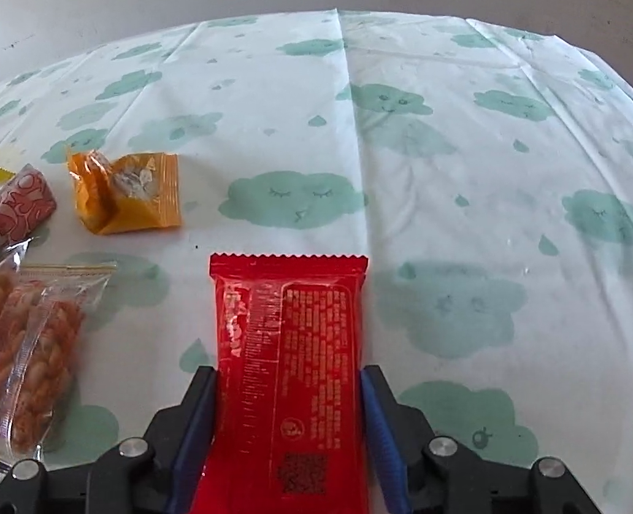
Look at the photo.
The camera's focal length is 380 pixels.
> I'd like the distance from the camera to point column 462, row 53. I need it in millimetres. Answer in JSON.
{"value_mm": 317}
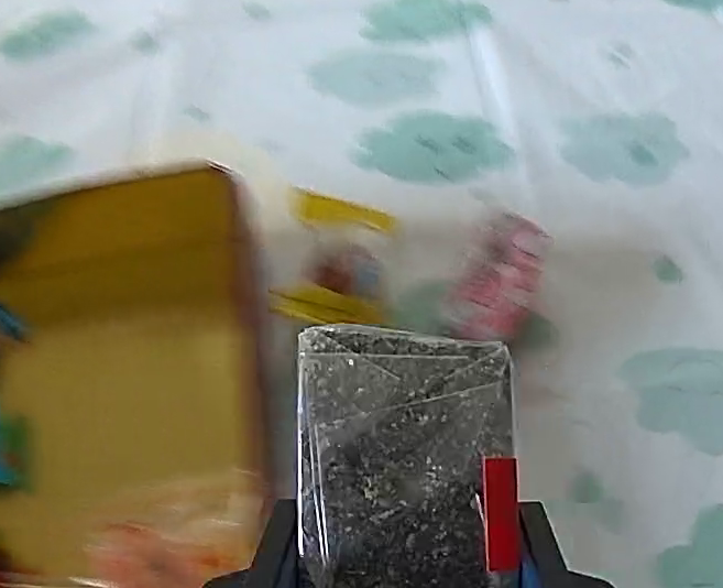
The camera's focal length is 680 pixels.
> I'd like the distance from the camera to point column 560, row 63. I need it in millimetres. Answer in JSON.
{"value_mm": 332}
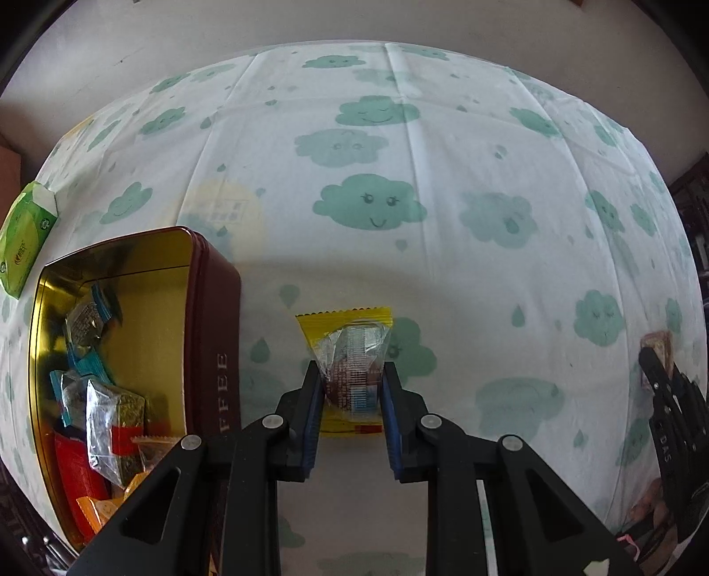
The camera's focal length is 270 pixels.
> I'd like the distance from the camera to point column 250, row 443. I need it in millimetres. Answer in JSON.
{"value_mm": 64}
